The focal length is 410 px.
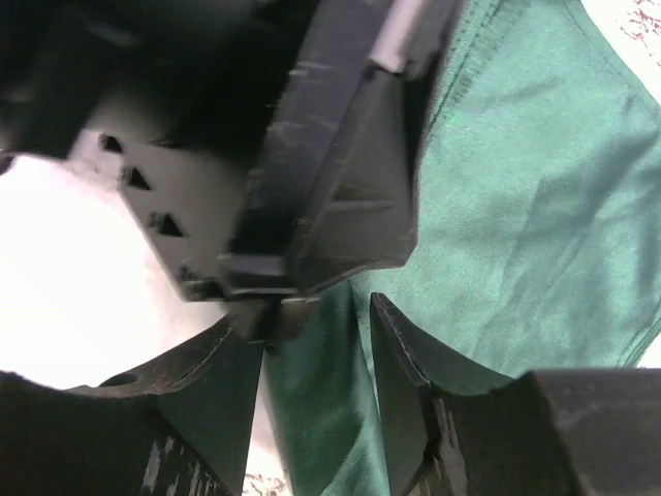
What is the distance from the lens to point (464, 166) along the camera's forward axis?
0.173m

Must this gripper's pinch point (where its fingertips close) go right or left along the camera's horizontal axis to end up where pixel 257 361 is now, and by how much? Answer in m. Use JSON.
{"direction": "left", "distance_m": 0.018}

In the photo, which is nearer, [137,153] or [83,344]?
[137,153]

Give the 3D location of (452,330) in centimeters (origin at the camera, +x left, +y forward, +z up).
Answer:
(-5.3, 18.0, -3.5)

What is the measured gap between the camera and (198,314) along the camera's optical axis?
0.152m

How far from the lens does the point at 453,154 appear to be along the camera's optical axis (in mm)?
171

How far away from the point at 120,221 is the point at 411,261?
11.2 centimetres

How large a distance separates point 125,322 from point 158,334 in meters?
0.012

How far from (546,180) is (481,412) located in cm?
16.8

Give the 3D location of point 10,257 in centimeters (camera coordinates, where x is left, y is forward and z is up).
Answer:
(10.8, 13.4, -0.3)

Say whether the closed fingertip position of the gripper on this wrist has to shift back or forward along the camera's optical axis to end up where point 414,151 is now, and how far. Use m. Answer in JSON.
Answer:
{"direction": "back", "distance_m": 0.052}

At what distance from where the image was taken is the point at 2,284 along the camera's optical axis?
13.4 cm

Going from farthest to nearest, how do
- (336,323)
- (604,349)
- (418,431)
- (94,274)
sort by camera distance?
(604,349), (336,323), (94,274), (418,431)

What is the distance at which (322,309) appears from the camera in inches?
6.29

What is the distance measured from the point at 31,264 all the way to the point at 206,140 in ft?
0.372

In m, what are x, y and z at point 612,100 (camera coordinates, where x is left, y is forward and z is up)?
(-0.131, 0.188, 0.070)

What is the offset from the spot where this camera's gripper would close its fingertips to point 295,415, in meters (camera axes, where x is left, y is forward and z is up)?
(0.009, 0.015, -0.048)

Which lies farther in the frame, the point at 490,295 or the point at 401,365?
the point at 490,295

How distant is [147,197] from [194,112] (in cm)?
2.3

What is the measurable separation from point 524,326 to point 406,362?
0.128 m

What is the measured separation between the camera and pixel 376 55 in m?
0.060

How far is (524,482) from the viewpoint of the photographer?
0.037m

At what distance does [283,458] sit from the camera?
166 millimetres

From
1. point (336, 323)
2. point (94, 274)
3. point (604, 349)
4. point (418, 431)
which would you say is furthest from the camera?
point (604, 349)

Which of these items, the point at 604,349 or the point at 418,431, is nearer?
the point at 418,431

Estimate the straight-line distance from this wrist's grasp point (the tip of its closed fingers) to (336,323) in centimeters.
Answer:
1.8

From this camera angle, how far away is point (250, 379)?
0.118m
